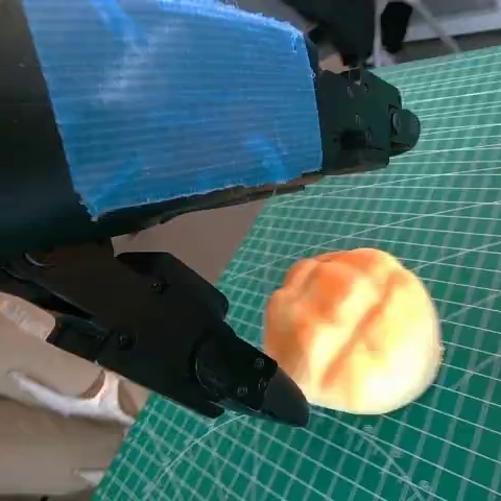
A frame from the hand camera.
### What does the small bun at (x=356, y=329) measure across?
About 73 mm.

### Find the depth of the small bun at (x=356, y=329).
About 157 mm.

